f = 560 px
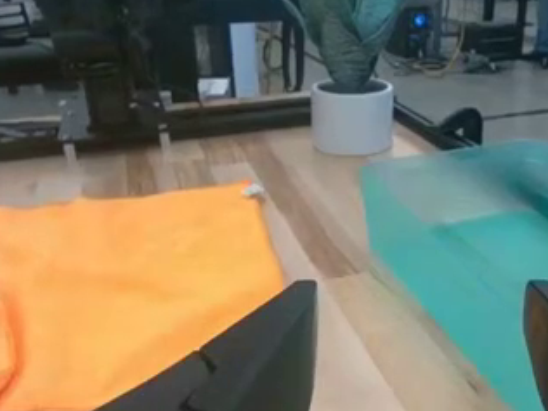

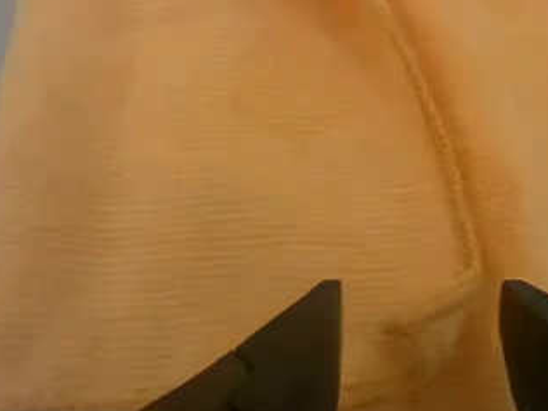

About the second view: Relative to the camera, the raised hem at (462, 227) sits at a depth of 12.9 centimeters.
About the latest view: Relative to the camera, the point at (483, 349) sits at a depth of 12.0 centimeters.
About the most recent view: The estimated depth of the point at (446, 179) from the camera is 13.5 centimeters.
